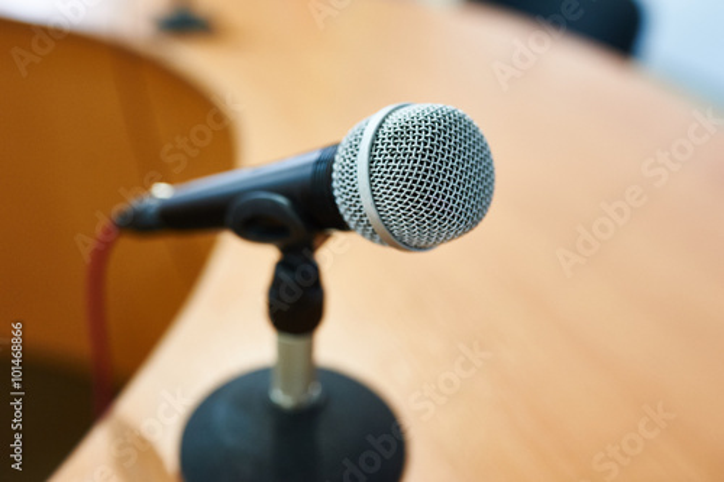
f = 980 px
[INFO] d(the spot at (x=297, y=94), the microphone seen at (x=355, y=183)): 0.47 meters.
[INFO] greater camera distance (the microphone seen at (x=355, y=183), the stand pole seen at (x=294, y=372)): The stand pole.
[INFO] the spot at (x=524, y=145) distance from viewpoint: 0.76 meters.
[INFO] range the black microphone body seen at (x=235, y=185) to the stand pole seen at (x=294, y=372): 0.09 meters.
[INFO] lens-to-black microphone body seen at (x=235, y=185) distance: 0.41 meters.
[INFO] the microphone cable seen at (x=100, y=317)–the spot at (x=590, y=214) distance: 0.32 meters.
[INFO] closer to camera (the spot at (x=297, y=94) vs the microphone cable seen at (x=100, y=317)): The microphone cable seen at (x=100, y=317).
